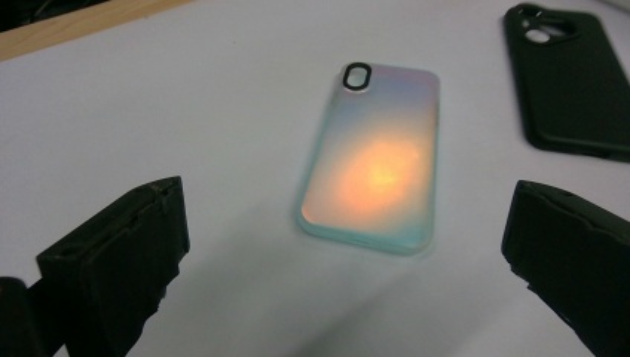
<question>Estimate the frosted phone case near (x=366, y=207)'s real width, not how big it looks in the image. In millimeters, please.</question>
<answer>~77mm.</answer>
